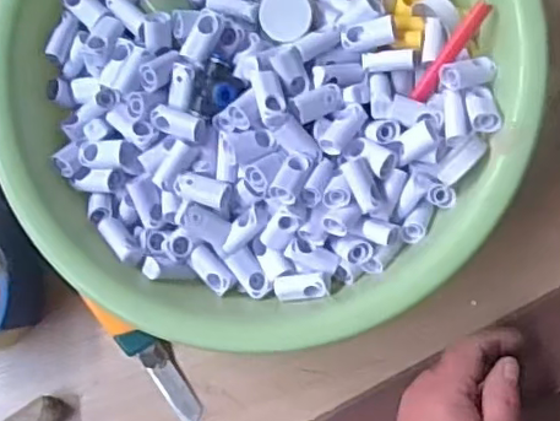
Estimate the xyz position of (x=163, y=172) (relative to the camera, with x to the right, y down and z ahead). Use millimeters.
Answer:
(-74, -24, 465)

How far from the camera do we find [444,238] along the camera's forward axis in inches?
17.20

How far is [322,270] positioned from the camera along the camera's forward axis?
462 mm

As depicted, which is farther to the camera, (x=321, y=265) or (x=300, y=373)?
(x=300, y=373)

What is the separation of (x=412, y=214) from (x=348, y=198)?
0.046 metres

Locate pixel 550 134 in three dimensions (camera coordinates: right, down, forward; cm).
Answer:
(19.7, -5.5, 52.5)

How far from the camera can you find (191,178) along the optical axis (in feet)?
1.515

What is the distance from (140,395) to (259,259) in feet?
0.510

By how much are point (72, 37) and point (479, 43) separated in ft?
0.890

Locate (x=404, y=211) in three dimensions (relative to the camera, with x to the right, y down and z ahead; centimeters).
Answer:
(8.0, 0.1, 45.9)

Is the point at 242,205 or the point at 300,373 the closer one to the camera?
the point at 242,205

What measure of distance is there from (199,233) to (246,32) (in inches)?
5.40

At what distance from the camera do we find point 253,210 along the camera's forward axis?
463 mm

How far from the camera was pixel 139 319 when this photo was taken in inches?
18.93

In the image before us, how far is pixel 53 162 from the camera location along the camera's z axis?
0.481 metres

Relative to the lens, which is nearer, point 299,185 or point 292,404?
point 299,185

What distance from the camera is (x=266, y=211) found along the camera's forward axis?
465 mm

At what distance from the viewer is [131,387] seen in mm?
539

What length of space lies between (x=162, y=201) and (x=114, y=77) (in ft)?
0.286

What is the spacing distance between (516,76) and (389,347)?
21.1 cm

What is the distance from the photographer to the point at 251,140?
0.464 m
